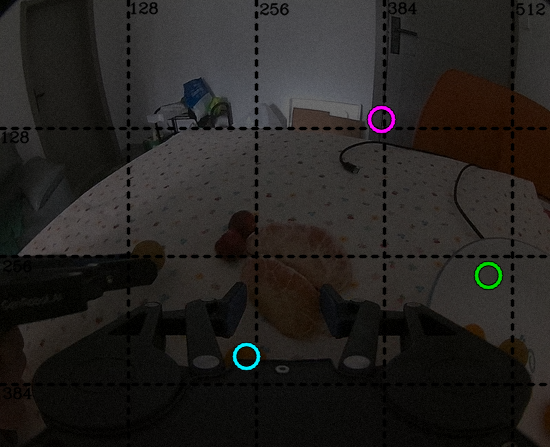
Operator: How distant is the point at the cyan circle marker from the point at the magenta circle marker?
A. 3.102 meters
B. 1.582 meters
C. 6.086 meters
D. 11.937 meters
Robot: B
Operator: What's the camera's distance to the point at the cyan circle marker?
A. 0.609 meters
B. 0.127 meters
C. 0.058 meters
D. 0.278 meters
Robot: B
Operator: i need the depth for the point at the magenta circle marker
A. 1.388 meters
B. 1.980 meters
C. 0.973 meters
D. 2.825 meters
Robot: A
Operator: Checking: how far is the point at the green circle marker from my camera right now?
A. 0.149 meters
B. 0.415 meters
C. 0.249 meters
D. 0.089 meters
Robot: A
